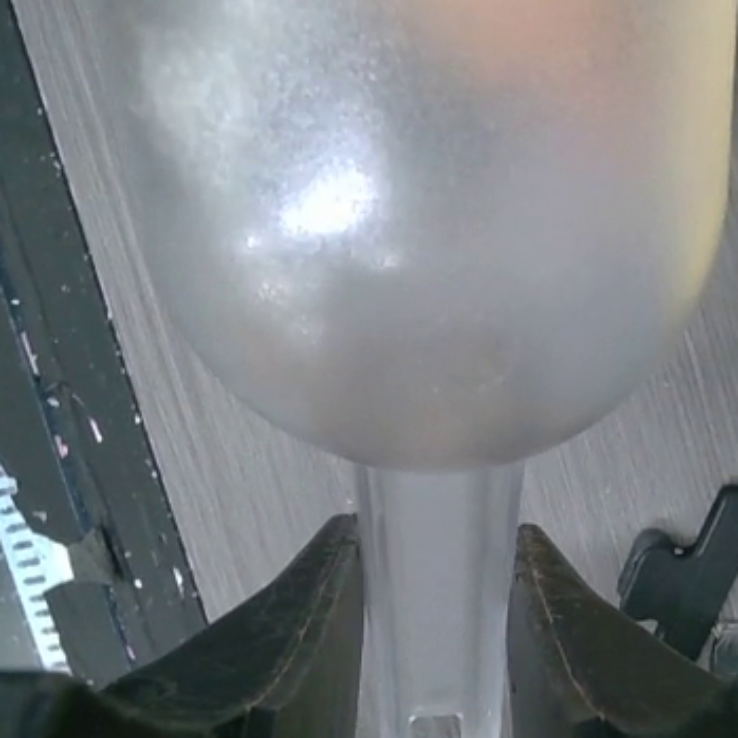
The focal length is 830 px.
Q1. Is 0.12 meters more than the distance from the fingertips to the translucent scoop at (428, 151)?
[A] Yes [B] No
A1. A

